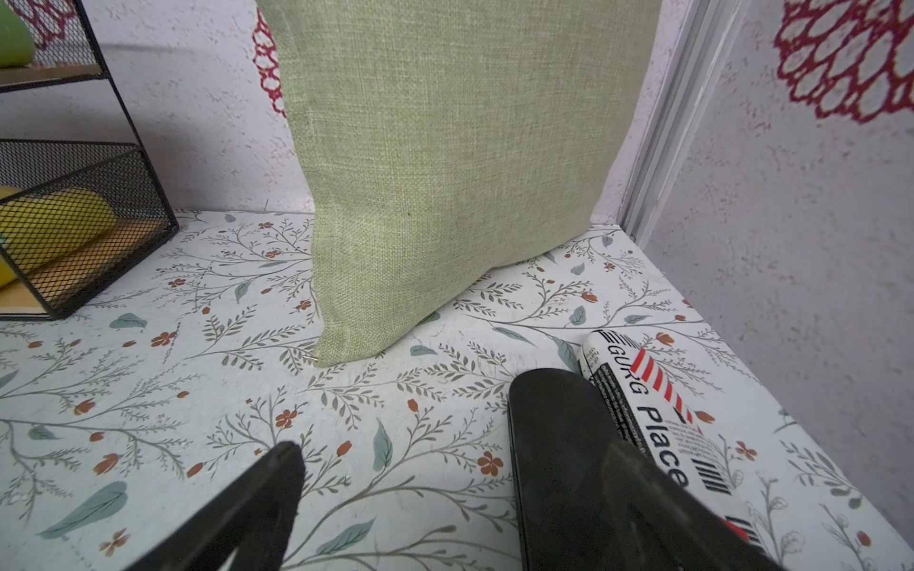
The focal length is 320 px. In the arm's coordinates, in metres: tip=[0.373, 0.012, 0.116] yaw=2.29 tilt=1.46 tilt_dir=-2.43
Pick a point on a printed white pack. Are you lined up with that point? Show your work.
Printed white pack: pixel (652, 410)
Going straight down, the gripper lands: below the picture
Gap right in the picture ≈ 0.126 m
Gap up in the picture ≈ 0.074 m
Picture right, in the arm's axes = (cos(yaw), sin(yaw)) = (cos(2.29), sin(2.29)) = (-0.659, 0.752)
Picture up, in the arm's axes = (-sin(yaw), cos(yaw)) = (-0.752, -0.659)
Move = gap right × picture right + gap up × picture up = 0.126 × (-0.659, 0.752) + 0.074 × (-0.752, -0.659) = (-0.139, 0.046) m
Goal = tip + move = (0.373, 0.012) + (-0.139, 0.046) = (0.234, 0.058) m
Length of the move = √((-0.139)² + 0.046²) = 0.146 m
Lined up (within 0.02 m)? 0.146 ≥ 0.02, so no
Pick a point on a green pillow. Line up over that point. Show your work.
Green pillow: pixel (446, 172)
Going straight down, the gripper lands: below the picture
Gap right in the picture ≈ -0.006 m
Gap up in the picture ≈ 0.151 m
Picture right, in the arm's axes = (cos(yaw), sin(yaw)) = (cos(2.29), sin(2.29)) = (-0.659, 0.752)
Picture up, in the arm's axes = (-sin(yaw), cos(yaw)) = (-0.752, -0.659)
Move = gap right × picture right + gap up × picture up = -0.006 × (-0.659, 0.752) + 0.151 × (-0.752, -0.659) = (-0.110, -0.104) m
Goal = tip + move = (0.373, 0.012) + (-0.110, -0.104) = (0.263, -0.092) m
Length of the move = √((-0.110)² + (-0.104)²) = 0.151 m
Lined up before moving (within 0.02 m)? 0.151 ≥ 0.02, so no
